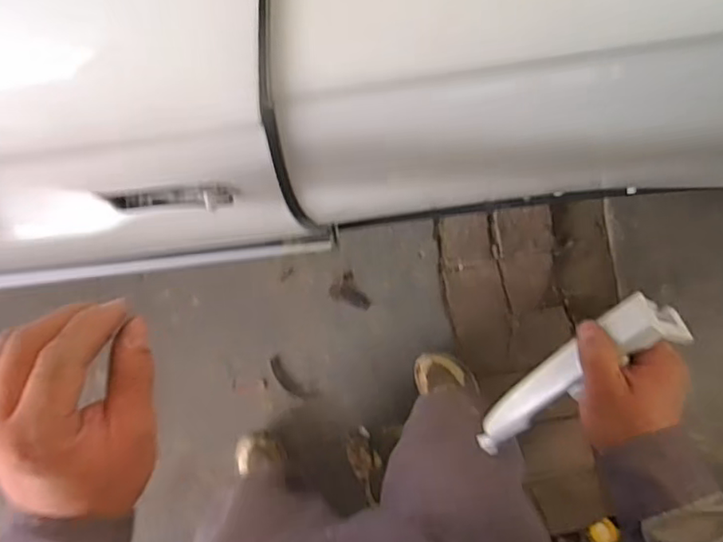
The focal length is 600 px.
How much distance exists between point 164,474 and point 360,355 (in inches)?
17.94

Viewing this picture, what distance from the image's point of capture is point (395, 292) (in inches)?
49.33

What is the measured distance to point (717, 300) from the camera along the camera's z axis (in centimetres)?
124.9

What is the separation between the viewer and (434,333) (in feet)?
4.102

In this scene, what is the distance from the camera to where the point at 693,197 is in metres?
1.246

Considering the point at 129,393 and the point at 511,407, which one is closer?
the point at 129,393

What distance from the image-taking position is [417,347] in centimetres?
125.0

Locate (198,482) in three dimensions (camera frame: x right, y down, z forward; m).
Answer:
(-0.323, 0.421, 1.201)

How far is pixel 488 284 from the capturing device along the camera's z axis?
1257mm

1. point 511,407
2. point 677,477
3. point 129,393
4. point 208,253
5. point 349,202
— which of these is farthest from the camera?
point 349,202

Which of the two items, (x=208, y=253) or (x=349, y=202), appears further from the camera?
(x=349, y=202)

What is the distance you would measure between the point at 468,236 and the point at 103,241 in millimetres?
697

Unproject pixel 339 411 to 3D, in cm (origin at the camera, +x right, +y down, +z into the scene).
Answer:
(-4.6, 29.0, 124.5)

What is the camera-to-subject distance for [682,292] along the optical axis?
126.7 centimetres

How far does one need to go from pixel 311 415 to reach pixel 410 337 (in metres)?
0.258

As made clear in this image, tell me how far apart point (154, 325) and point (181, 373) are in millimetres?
112

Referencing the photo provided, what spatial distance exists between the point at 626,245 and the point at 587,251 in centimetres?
7.7

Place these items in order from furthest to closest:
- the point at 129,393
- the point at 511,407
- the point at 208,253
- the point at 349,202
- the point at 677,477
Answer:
the point at 349,202, the point at 208,253, the point at 511,407, the point at 677,477, the point at 129,393

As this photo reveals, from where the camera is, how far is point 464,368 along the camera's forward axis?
1.232 metres

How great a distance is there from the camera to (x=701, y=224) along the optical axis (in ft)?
4.069

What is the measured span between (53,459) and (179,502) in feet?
3.312

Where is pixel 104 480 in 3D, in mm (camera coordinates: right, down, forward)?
(-129, 105, 304)

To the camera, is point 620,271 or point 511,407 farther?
point 620,271
